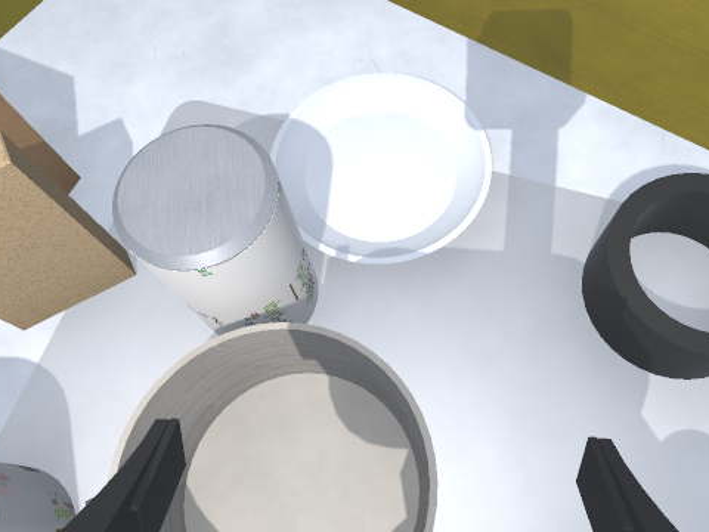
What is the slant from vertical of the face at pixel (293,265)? about 0°
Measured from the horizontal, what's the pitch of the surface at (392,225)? about 0°
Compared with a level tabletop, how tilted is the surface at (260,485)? about 0°
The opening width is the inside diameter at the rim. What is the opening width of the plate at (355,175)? about 5 inches
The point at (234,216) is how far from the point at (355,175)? about 6 inches
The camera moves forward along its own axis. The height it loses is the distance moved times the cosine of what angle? about 23°
